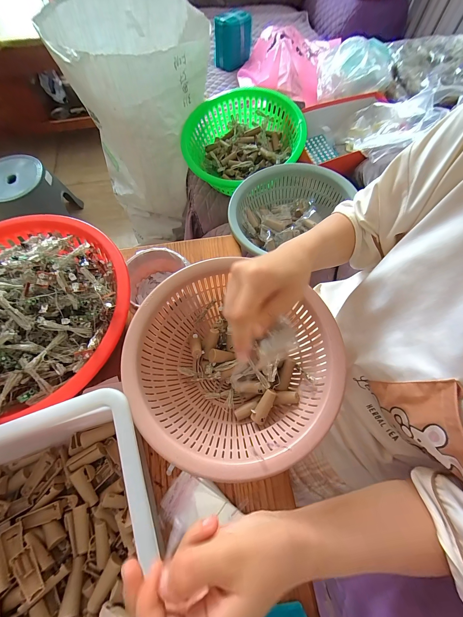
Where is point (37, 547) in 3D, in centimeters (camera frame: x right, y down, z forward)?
(-23.1, 28.4, 29.0)

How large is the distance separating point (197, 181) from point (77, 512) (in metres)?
0.79

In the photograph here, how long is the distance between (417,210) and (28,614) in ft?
2.00

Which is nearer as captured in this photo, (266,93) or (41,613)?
(41,613)

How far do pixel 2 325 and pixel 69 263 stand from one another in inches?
4.50

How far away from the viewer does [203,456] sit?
28.3 centimetres

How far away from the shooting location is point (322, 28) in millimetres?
1061

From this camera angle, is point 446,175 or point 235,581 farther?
point 446,175

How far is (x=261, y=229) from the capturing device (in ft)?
1.94

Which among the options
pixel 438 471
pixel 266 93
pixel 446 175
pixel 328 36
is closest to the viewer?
pixel 446 175

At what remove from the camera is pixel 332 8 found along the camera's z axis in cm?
102.9

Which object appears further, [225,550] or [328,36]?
[328,36]

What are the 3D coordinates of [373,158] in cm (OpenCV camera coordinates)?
(34.7, -36.7, 59.8)

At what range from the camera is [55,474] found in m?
0.33

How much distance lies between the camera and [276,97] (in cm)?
66.5

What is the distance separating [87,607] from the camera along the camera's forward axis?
274 mm

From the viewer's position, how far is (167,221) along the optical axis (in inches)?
38.59

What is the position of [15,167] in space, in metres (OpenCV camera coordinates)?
(-0.884, -0.577, 1.003)

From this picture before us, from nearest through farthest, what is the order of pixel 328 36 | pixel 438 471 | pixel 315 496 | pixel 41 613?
pixel 438 471
pixel 41 613
pixel 315 496
pixel 328 36

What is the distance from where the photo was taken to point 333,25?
1024mm

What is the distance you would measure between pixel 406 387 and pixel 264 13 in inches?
64.08

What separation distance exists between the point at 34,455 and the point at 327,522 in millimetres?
388

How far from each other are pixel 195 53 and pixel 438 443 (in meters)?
0.85
